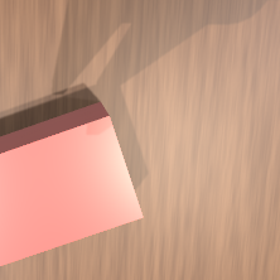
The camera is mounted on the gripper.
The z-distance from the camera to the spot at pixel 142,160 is 220 mm.
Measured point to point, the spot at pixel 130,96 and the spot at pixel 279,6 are 60 mm apart.
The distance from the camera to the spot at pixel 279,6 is 214 mm.
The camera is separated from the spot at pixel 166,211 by 228 mm.
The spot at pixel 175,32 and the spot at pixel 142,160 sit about 48 mm from each other.
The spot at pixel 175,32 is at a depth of 208 mm.
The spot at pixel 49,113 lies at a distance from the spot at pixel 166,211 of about 59 mm.
